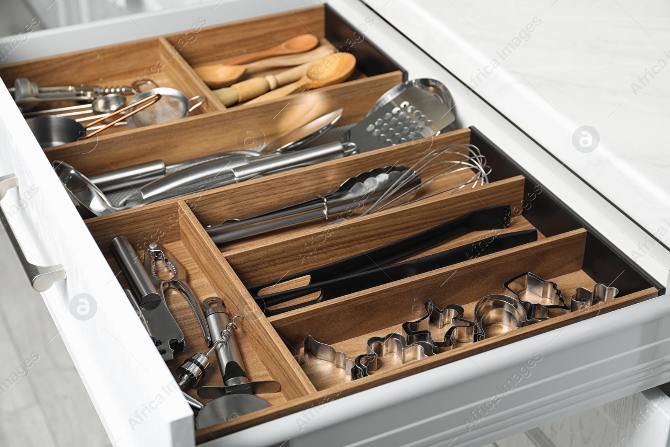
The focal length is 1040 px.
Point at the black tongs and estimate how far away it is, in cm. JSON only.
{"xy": [388, 257], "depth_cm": 100.9}
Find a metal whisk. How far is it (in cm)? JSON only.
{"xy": [429, 165], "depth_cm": 113.5}
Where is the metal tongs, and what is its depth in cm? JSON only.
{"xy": [319, 204], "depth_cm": 105.9}
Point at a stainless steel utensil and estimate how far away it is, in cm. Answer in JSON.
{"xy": [161, 169], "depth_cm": 114.4}
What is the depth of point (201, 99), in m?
1.245
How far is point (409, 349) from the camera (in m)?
0.916
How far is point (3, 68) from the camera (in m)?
1.283
